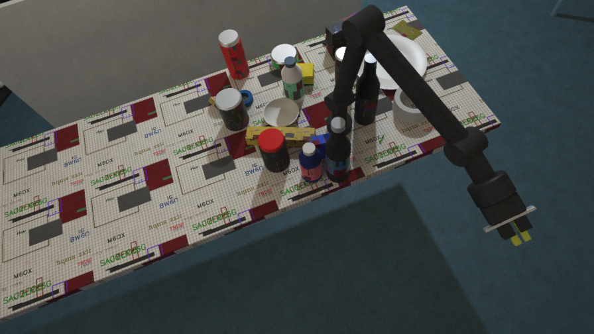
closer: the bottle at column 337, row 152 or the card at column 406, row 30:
the bottle
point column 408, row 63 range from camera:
67.8 cm
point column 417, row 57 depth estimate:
114.0 cm
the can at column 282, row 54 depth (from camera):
116.5 cm
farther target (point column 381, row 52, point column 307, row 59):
point column 307, row 59
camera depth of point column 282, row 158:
95.3 cm
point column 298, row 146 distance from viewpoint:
104.1 cm
